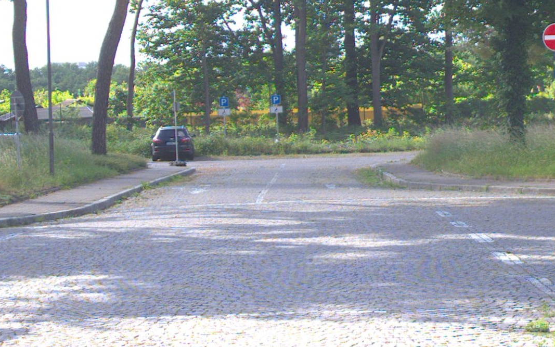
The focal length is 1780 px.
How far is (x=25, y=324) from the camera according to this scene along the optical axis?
13.8 m

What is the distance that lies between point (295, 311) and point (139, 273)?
4.25 meters

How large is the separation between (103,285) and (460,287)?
338 centimetres

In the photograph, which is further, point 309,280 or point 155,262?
point 155,262

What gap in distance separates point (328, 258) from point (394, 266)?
136cm

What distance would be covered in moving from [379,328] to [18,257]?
8.52 m

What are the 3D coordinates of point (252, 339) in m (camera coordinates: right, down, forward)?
(-0.17, 1.12, 12.12)

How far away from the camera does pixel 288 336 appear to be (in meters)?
12.4

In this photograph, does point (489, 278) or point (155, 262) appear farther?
point (155, 262)

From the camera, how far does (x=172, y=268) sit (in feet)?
59.9

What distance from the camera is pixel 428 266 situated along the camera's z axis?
1758 cm

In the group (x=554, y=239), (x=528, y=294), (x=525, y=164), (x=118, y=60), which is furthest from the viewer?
(x=118, y=60)

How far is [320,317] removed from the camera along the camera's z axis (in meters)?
13.4

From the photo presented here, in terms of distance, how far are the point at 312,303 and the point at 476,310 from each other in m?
1.44

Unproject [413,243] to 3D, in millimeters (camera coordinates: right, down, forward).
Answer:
(1556, 800, 20374)

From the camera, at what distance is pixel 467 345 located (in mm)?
11724

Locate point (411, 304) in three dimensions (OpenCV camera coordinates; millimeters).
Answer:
(1064, 1032, 14104)

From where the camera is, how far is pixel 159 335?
12588mm

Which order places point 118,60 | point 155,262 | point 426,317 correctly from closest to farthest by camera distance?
point 426,317 → point 155,262 → point 118,60

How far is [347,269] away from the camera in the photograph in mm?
17535

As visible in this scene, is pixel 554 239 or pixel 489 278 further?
pixel 554 239

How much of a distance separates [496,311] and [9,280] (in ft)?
19.2

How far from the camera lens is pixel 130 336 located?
12.7 metres
